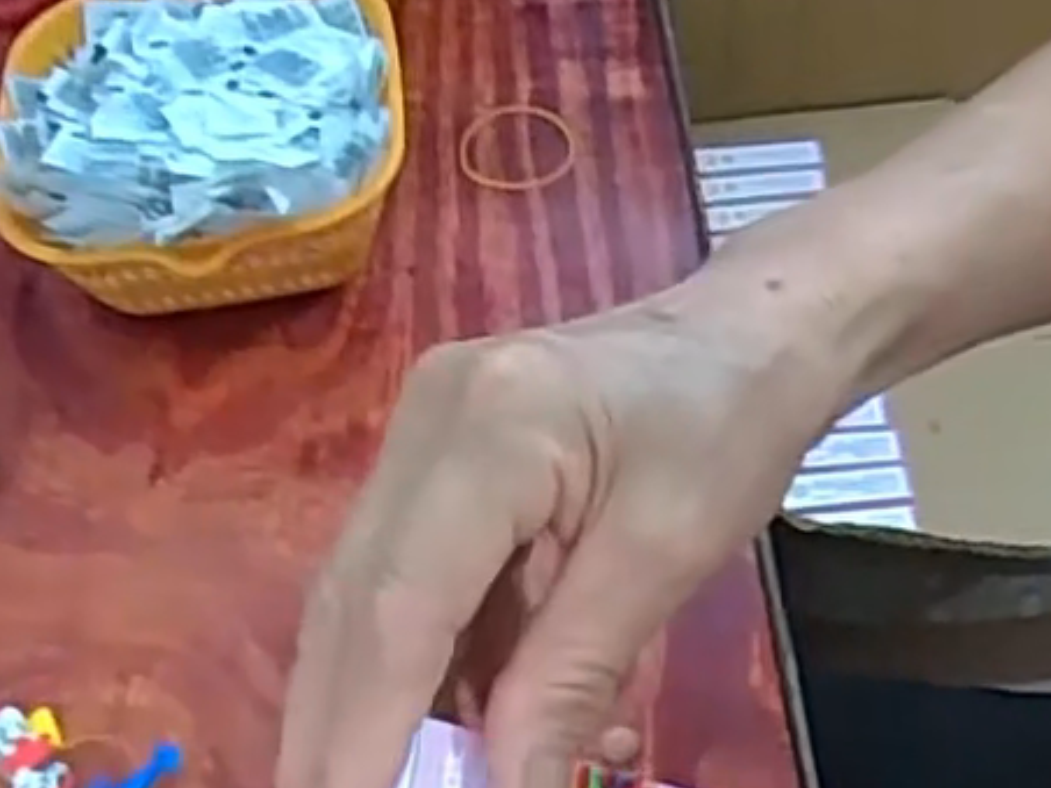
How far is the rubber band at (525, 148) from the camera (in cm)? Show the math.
Endpoints: (456, 148), (579, 148)
Actual size ≈ 4.8 cm
Size in the image = 579 - 456 = 123 px
Focal length ≈ 1410 px
Distance from the camera = focal length * actual size / size in the image = 1410 * 4.8 / 123 = 55.0 cm
